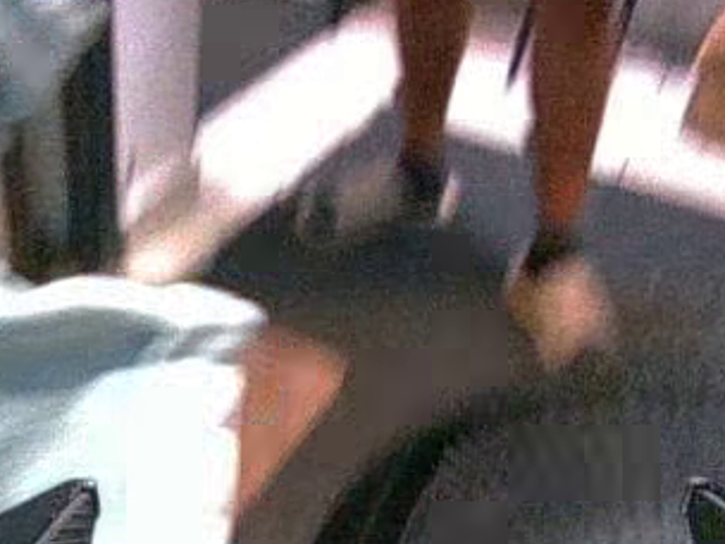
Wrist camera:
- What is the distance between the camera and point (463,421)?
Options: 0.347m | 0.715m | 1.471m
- 0.347m
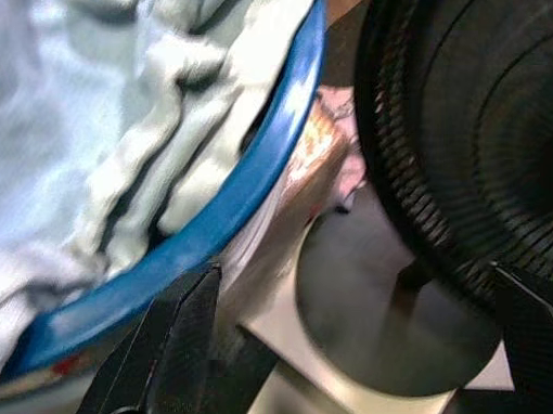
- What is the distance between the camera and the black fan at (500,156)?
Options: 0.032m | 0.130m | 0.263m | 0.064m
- 0.263m
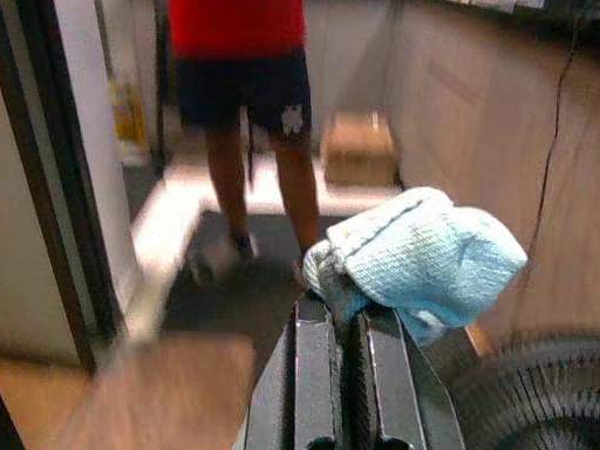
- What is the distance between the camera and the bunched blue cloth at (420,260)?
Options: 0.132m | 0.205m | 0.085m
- 0.085m
